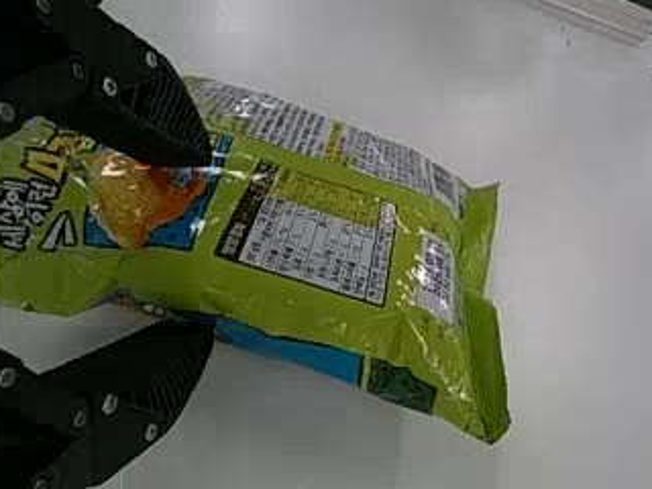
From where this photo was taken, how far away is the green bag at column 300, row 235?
about 0.177 m
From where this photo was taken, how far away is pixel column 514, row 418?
about 0.217 m
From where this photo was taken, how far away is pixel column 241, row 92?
about 0.240 m
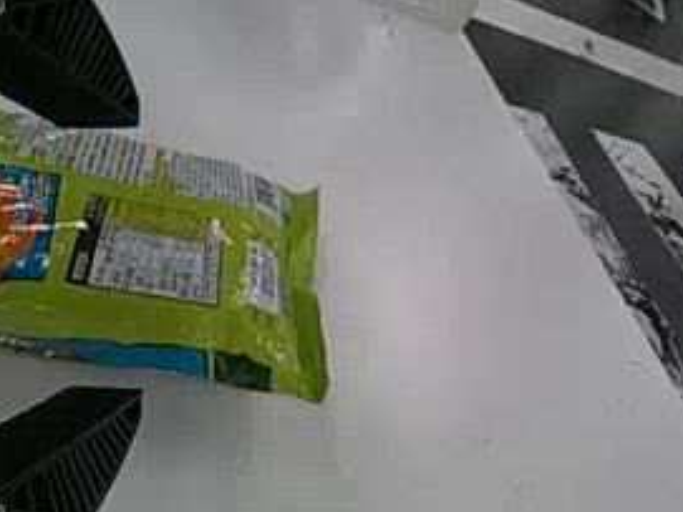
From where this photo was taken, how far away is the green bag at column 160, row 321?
about 0.243 m
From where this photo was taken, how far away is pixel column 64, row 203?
about 0.255 m
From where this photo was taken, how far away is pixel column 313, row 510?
about 0.273 m
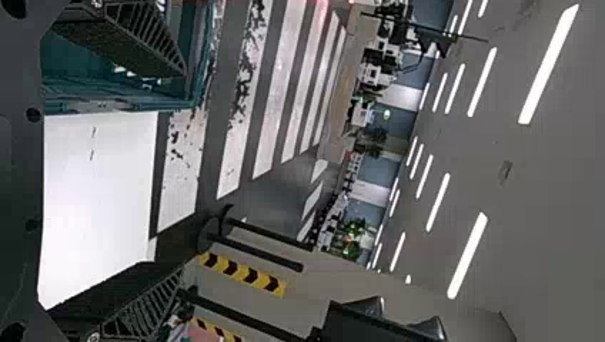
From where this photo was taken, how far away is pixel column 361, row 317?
about 1.677 m
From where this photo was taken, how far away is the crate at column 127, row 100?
about 0.329 m
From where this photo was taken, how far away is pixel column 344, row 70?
about 6.669 m
